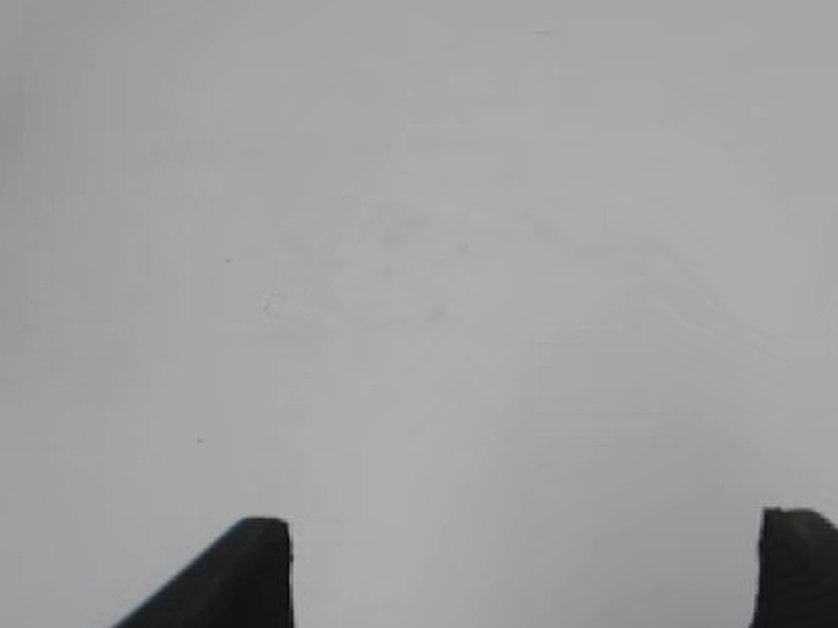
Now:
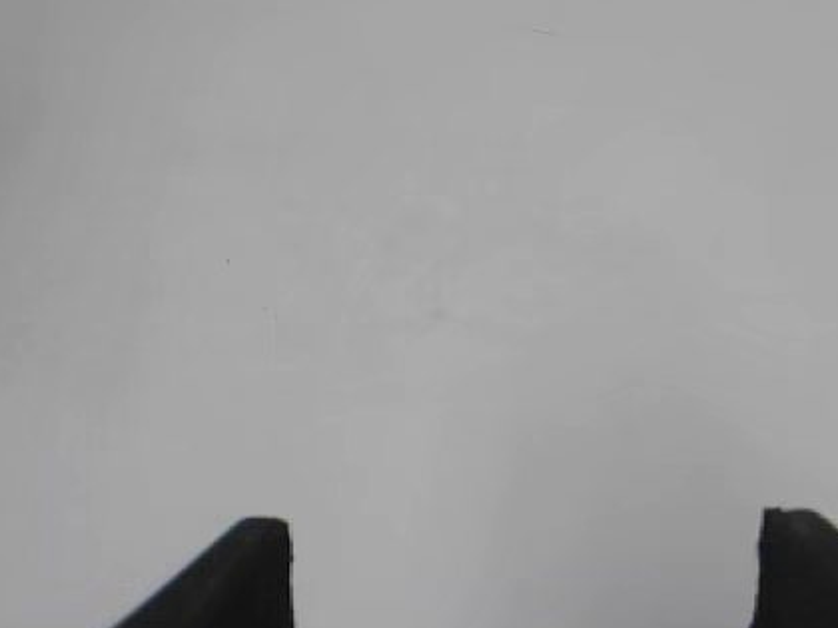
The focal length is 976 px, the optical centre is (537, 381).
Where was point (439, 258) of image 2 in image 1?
[439, 257]
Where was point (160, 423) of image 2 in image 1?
[160, 423]
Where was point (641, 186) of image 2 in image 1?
[641, 186]
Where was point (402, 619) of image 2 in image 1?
[402, 618]
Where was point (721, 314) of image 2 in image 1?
[720, 313]
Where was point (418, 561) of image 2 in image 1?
[418, 560]
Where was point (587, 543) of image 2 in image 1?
[587, 542]
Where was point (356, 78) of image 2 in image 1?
[355, 78]
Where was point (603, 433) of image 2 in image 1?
[603, 433]
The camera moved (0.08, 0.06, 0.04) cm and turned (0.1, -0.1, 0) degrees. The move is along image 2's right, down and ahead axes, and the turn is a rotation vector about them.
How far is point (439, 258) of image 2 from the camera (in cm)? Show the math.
Same point in image 1: (439, 257)
Lens distortion: small
With the camera's turn undone = (439, 257) rotated by (-0.1, 0.1, 0) degrees = (441, 259)
Parallax in x = 441 - 439 = 2 px, too small to triangulate
Depth ≈ 47.1 cm
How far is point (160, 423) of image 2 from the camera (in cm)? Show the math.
Same point in image 1: (160, 423)
Lens distortion: small
With the camera's turn undone = (160, 423) rotated by (-0.1, 0.1, 0) degrees = (162, 425)
Parallax in x = 162 - 160 = 2 px, too small to triangulate
Depth ≈ 41.1 cm
